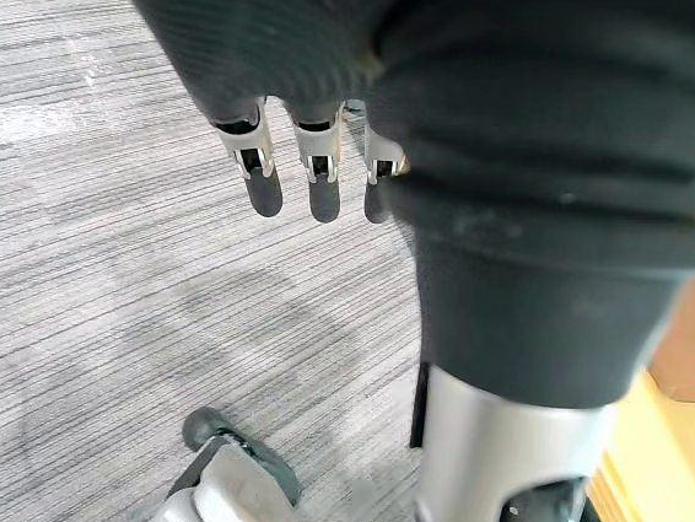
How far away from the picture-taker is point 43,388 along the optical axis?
1.482 ft

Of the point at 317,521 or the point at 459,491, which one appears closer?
the point at 459,491

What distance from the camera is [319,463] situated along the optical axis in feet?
1.645

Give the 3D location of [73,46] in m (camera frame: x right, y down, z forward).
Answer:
(-0.400, -0.313, 0.564)

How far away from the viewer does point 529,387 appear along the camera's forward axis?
62mm

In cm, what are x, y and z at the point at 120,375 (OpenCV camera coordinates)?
(-28.7, 14.6, 47.5)

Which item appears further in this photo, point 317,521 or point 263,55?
point 317,521

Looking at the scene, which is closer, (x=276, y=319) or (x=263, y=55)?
(x=263, y=55)

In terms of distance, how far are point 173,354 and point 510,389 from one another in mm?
513

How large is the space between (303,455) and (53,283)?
1.296 ft

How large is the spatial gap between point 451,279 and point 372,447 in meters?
0.537

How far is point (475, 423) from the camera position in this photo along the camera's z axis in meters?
0.067

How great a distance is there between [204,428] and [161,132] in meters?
0.428

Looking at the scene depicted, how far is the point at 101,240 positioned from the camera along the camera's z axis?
50.9 cm

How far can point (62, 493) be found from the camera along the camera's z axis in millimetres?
428

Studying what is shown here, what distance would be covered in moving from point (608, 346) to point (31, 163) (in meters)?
0.658

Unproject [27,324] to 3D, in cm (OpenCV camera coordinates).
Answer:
(-39.2, 7.9, 46.5)

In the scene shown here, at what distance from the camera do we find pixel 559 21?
0.155ft

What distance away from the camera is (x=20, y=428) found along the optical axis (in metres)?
0.435

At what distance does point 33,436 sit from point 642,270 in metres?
0.598

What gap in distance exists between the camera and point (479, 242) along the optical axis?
5.9cm
